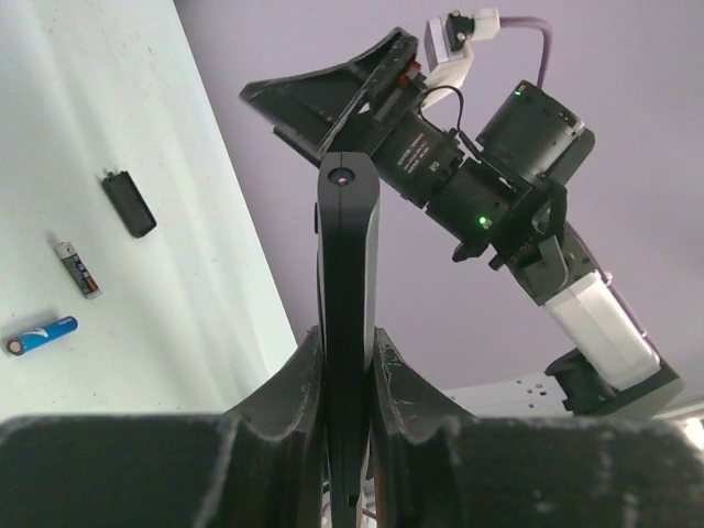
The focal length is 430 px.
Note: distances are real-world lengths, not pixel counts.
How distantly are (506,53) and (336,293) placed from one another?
0.78 meters

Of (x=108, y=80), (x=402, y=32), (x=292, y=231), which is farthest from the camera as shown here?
(x=292, y=231)

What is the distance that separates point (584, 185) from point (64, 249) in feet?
2.50

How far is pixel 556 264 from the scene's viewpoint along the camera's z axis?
332mm

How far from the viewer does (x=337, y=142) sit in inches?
12.43

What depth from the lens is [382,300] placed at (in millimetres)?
809

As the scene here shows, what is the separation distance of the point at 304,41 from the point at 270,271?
16.38 inches

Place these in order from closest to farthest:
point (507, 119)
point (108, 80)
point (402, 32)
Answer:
point (402, 32) < point (507, 119) < point (108, 80)

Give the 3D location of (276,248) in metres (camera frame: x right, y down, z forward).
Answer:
(-0.148, -0.036, 0.802)

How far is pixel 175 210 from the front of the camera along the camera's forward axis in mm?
477

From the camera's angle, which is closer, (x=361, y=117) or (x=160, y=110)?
(x=361, y=117)

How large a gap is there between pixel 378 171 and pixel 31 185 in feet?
0.80

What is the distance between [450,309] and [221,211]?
17.43 inches

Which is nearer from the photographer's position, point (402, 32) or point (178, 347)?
point (402, 32)

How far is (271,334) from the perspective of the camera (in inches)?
24.94

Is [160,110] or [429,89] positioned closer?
[429,89]

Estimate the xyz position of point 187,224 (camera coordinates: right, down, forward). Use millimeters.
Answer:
(-195, -49, 496)

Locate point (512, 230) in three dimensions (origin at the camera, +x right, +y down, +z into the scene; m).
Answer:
(0.120, -0.028, 0.330)

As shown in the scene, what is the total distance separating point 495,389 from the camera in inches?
19.14

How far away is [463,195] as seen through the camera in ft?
1.06

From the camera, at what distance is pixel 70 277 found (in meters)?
0.30

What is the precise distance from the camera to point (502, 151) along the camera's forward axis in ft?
1.02

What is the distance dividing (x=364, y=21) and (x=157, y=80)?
38.3 cm
